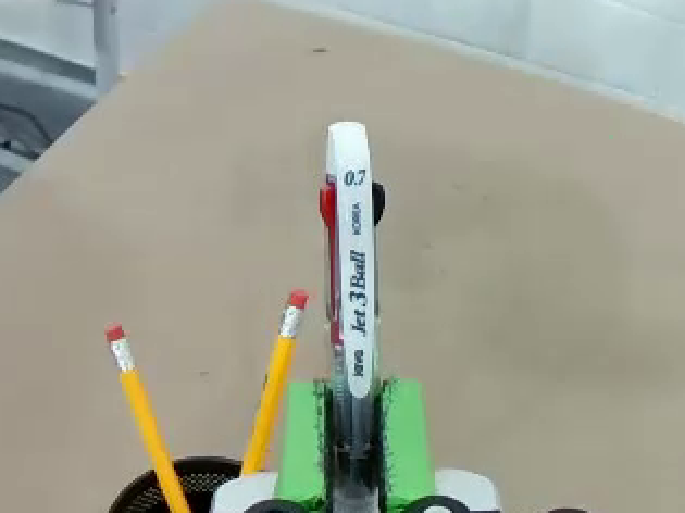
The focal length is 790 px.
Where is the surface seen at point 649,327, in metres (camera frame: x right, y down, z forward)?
(0.215, 0.051, 0.524)

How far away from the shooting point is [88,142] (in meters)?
0.597

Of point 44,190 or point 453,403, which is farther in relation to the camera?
point 44,190

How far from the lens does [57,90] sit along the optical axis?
222.3cm

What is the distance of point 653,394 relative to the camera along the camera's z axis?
0.481 metres

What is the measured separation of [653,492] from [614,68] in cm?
139.6

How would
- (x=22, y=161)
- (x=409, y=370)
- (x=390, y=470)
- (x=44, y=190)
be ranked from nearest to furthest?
(x=390, y=470)
(x=409, y=370)
(x=44, y=190)
(x=22, y=161)

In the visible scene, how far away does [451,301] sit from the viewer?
1.713ft

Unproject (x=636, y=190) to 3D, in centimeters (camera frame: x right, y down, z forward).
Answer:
(25.0, -5.5, 64.0)

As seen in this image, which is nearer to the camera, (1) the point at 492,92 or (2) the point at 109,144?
(2) the point at 109,144

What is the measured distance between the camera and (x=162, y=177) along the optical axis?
57.8 centimetres

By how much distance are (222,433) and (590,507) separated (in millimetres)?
211

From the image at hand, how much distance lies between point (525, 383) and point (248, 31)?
457 millimetres

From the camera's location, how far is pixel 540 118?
2.302 feet

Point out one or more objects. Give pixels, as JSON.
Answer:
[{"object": "pencils", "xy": [151, 429]}, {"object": "pen", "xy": [351, 340]}]

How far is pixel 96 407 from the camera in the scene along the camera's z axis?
16.87 inches

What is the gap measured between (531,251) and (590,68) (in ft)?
4.059

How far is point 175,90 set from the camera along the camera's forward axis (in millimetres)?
664
